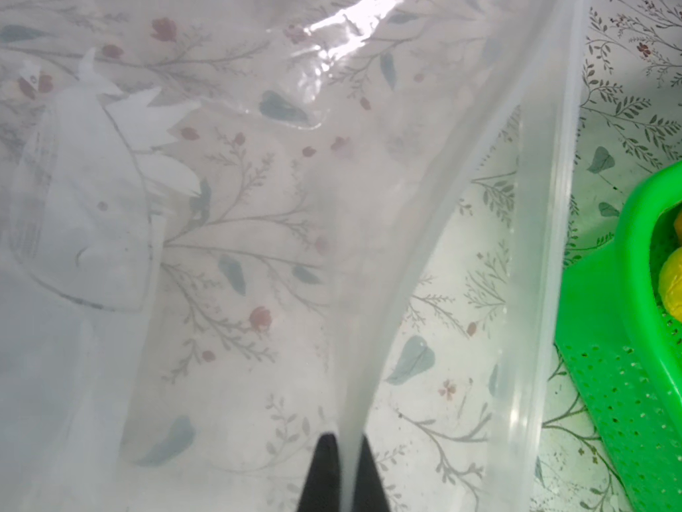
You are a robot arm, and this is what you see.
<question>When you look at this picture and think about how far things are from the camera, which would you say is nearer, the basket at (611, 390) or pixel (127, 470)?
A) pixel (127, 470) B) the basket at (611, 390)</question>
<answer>A</answer>
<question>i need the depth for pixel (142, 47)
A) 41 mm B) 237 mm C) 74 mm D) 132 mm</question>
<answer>B</answer>
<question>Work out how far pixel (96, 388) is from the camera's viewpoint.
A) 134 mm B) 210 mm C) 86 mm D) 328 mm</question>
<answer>B</answer>
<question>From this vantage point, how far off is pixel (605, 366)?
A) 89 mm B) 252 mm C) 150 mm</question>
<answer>B</answer>
